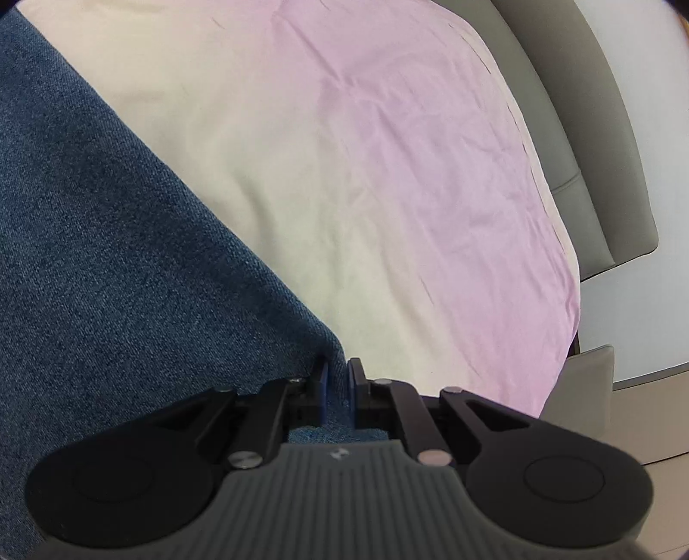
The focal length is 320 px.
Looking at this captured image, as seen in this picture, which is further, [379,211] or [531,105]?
[531,105]

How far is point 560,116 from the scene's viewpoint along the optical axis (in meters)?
0.480

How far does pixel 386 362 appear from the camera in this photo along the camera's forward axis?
0.228m

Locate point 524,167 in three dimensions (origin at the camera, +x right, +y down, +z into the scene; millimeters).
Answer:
(284, -191, 422)

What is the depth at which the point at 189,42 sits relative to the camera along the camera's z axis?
143mm

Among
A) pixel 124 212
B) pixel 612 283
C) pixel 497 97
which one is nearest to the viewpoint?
pixel 124 212

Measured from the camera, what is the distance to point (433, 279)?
0.284 metres

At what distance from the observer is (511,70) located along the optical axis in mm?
444

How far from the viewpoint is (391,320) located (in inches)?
9.36

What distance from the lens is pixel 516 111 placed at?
1.363ft

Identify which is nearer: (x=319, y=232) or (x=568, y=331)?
(x=319, y=232)

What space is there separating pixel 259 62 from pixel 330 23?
0.120 metres

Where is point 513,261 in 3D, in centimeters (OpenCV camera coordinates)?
(21.6, -3.5, 36.7)

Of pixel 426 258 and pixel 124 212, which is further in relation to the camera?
pixel 426 258

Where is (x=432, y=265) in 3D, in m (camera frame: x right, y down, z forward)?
(0.080, -0.022, 0.284)

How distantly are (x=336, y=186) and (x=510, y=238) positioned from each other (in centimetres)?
26.4

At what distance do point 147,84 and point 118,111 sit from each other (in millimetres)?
26

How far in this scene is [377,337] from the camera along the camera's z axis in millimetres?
226

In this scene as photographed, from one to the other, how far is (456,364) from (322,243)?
193 mm

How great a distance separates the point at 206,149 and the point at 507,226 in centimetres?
35.4

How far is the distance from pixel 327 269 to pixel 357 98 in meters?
0.158

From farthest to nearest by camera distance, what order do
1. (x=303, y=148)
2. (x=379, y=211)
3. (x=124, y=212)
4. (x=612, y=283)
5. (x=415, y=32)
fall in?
1. (x=612, y=283)
2. (x=415, y=32)
3. (x=379, y=211)
4. (x=303, y=148)
5. (x=124, y=212)

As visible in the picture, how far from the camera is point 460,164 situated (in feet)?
1.034
